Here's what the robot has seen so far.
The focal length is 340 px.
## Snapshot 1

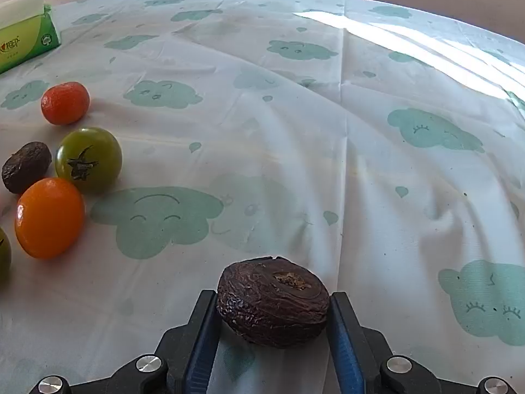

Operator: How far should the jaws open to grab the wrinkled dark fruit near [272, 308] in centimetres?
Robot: 3.8 cm.
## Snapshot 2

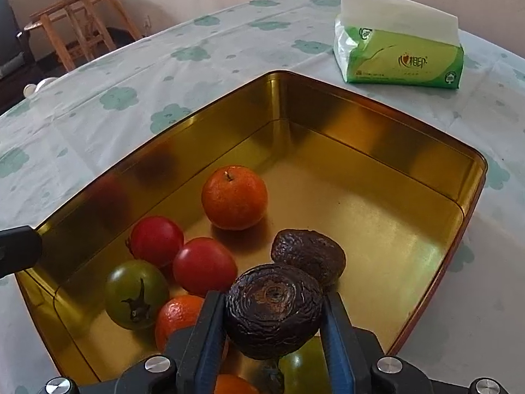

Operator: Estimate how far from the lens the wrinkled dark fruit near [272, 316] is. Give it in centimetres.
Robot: 10.6 cm.
